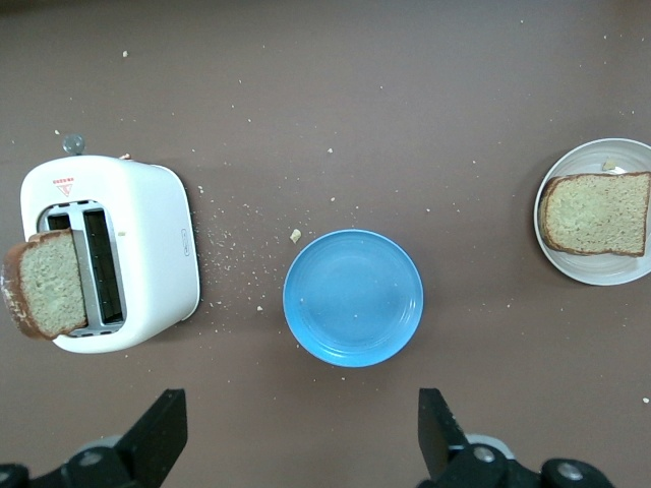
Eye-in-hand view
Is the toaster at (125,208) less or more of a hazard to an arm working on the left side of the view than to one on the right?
More
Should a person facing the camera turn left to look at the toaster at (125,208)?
No
